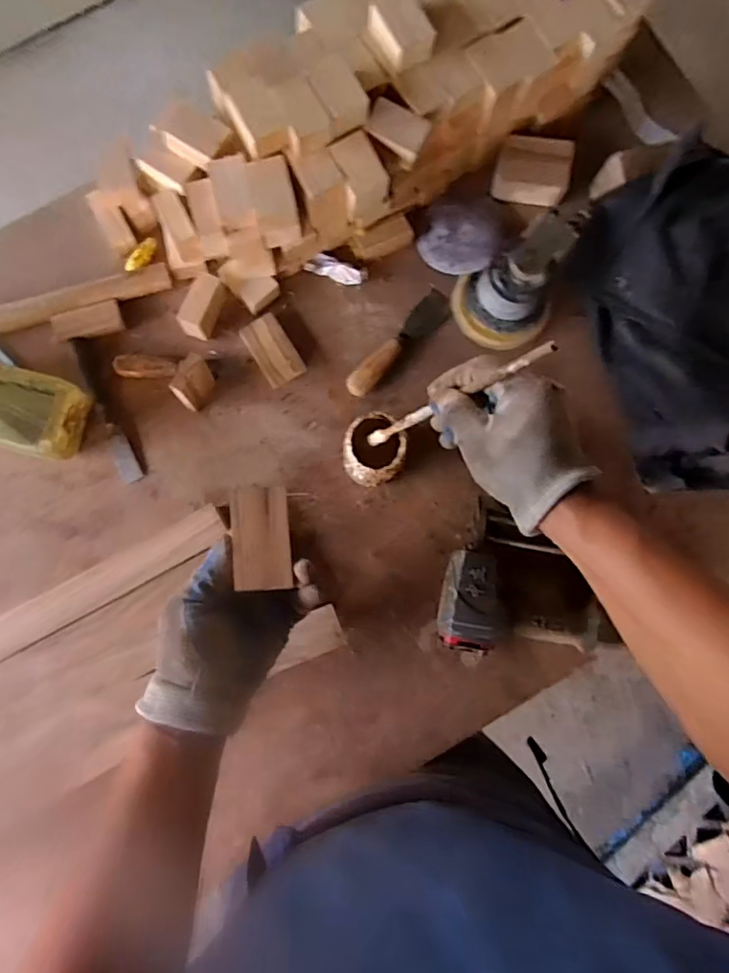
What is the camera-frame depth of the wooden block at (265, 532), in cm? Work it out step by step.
Opposite edges: (256, 485), (264, 591)
True size across the line of sight ~ 8.3 cm
Size in the image = sqrt((264 - 256)**2 + (591 - 485)**2) = 106 px
Focal length ~ 540 px
Depth = focal length * true size / size in the image = 540 * 8.3 / 106 = 42.3 cm
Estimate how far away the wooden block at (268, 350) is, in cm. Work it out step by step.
Opposite edges: (253, 320), (292, 381)
True size across the line of sight ~ 8.9 cm
Size in the image = sqrt((292 - 253)**2 + (381 - 320)**2) = 72 px
Depth = focal length * true size / size in the image = 540 * 8.9 / 72 = 66.8 cm
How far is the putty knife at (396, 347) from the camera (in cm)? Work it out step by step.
Opposite edges: (350, 394), (447, 297)
True size across the line of sight ~ 16.8 cm
Size in the image = sqrt((447 - 350)**2 + (394 - 297)**2) = 137 px
Depth = focal length * true size / size in the image = 540 * 16.8 / 137 = 66.2 cm
